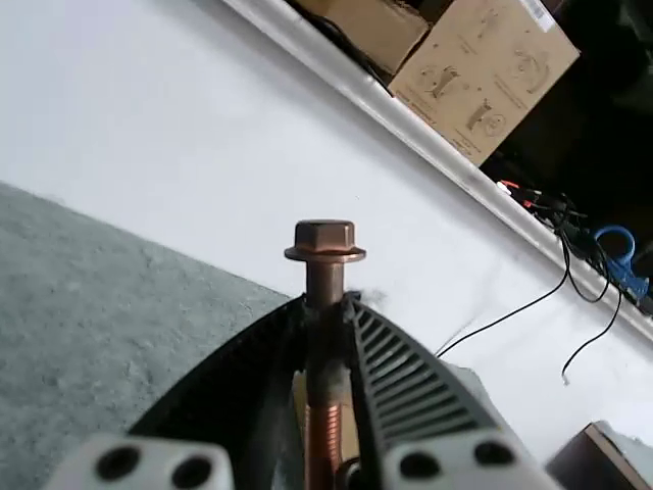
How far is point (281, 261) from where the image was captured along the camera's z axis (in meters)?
0.551

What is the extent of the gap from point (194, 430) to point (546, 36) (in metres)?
0.570

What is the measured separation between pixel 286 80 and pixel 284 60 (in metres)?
0.018

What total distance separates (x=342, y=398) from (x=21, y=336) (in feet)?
0.825

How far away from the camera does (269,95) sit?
444 mm

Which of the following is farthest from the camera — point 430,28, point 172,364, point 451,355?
point 451,355

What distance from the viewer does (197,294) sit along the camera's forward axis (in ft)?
1.467

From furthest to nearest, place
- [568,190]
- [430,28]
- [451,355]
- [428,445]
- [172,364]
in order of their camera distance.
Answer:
[568,190] → [451,355] → [430,28] → [172,364] → [428,445]

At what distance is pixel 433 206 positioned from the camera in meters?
0.590

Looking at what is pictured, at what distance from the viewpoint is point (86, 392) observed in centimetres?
27.8

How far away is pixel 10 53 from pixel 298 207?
0.290m

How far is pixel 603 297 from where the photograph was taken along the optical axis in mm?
799

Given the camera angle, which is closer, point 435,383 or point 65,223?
point 435,383

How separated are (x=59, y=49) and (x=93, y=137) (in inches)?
2.90

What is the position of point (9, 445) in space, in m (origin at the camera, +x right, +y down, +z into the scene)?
(-0.155, 0.098, 0.224)

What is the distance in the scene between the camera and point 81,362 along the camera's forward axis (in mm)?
294

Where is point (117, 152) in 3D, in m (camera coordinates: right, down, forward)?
(-0.191, -0.085, 0.422)

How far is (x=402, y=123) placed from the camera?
0.482 metres

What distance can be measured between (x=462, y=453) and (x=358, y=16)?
0.382m

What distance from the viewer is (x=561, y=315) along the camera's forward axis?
81.4cm

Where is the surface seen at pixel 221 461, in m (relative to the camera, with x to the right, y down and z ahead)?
(-0.017, 0.035, 0.075)

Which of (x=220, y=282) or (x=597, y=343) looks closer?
(x=220, y=282)
